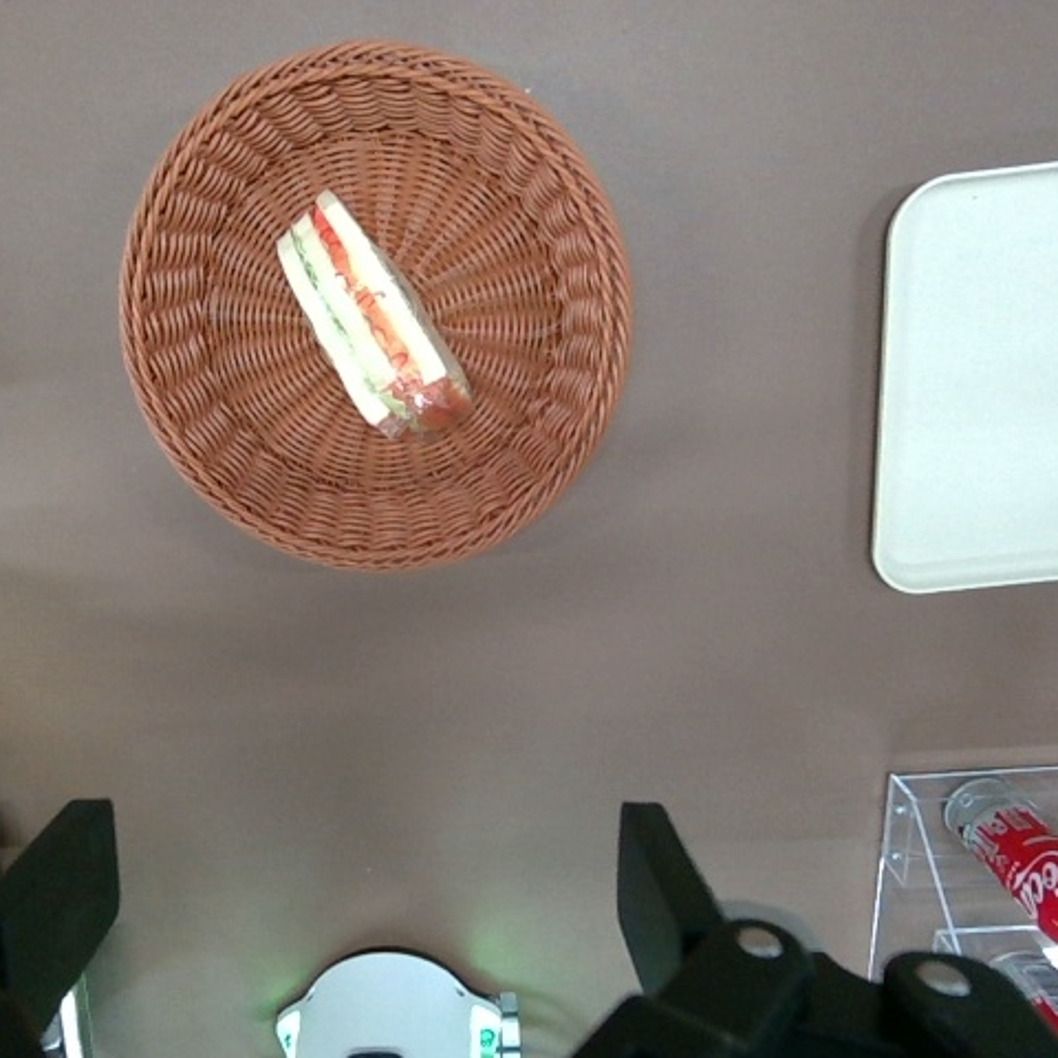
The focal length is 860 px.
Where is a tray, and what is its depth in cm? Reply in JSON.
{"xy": [1008, 375], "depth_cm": 53.9}
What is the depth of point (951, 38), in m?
0.48
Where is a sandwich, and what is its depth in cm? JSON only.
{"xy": [369, 314], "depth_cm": 44.4}
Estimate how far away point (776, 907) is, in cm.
67.7
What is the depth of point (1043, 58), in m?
0.48
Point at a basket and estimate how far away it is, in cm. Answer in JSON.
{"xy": [199, 430], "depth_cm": 52.7}
